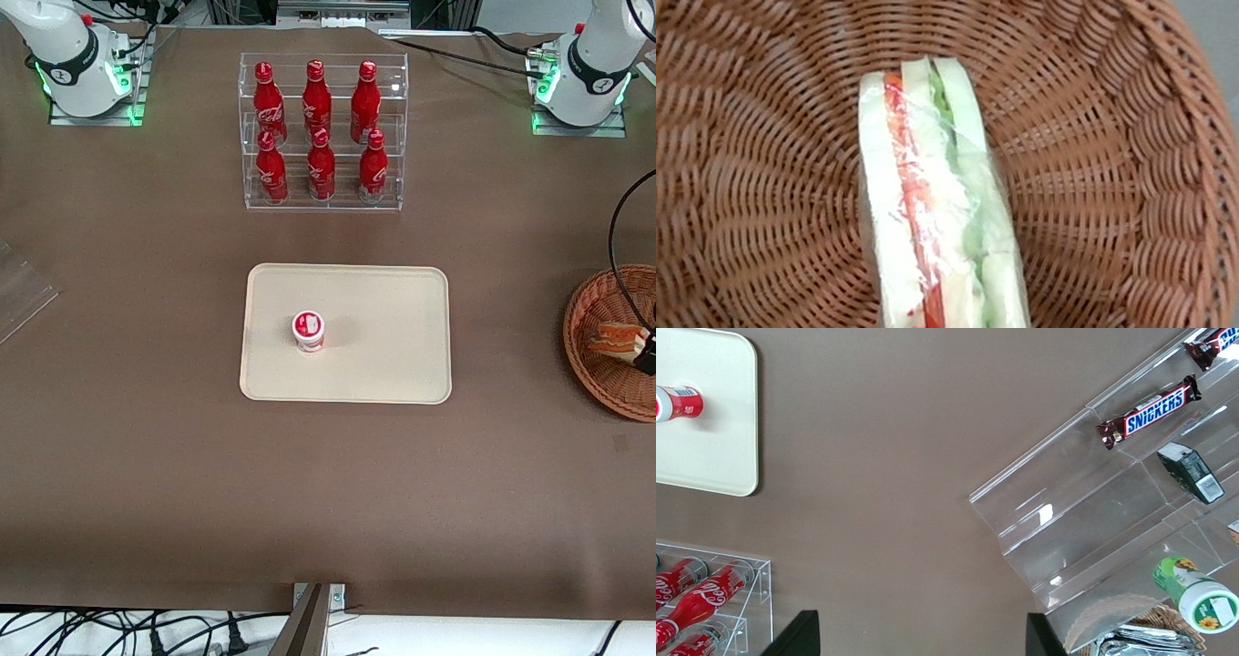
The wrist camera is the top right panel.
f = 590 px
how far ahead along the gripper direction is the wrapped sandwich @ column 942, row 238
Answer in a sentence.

The fingertips would draw even with the wrapped sandwich @ column 942, row 238 after a forward move of 3.5 centimetres.

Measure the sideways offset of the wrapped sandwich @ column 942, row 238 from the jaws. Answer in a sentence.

The left/right gap between the gripper fingers and the wrapped sandwich @ column 942, row 238 measures 1.3 centimetres left.

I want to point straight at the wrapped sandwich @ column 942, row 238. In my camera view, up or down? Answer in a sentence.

In the wrist camera image, pointing straight at the wrapped sandwich @ column 942, row 238 requires the gripper to move up.

